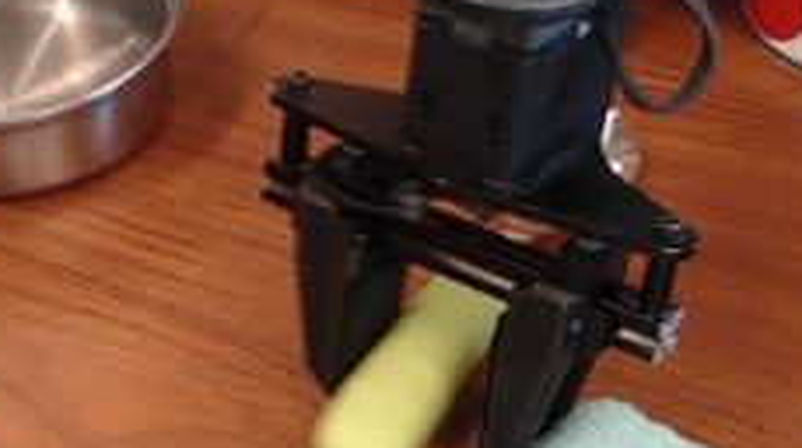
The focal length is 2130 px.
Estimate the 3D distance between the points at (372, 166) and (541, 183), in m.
0.043
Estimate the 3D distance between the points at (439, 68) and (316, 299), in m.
0.068
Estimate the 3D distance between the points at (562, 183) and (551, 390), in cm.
4.4
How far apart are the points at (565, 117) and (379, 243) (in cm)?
5.2
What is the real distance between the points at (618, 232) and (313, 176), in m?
0.073
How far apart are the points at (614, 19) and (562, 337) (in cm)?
6.8
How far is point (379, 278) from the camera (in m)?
0.488
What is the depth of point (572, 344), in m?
0.446
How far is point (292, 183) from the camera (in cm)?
47.8
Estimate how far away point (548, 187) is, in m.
0.446
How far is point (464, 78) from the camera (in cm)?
43.1
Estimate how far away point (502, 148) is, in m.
0.434
